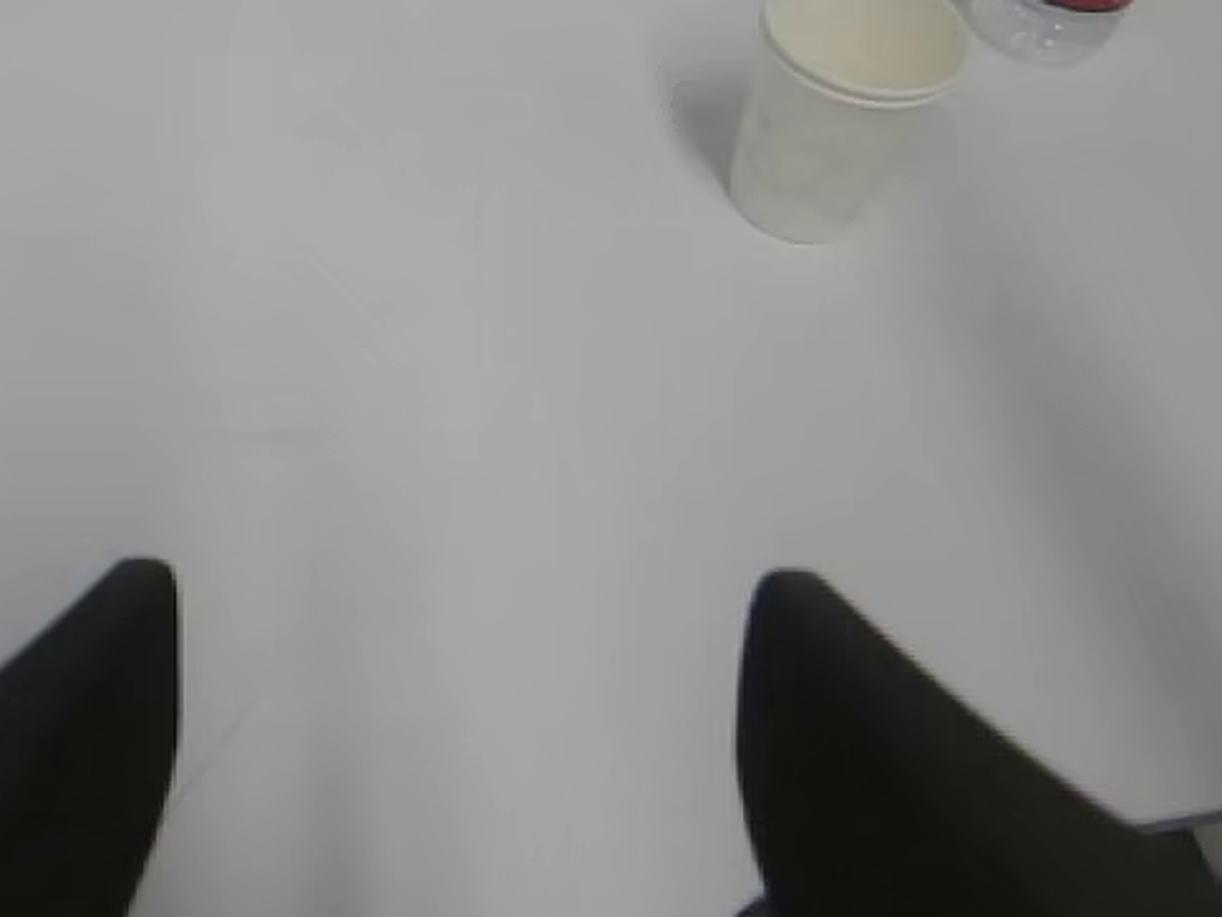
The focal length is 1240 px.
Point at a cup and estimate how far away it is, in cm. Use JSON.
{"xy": [862, 41], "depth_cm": 45.1}
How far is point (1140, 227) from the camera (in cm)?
48.4
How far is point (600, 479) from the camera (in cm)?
39.1
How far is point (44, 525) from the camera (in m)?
0.370
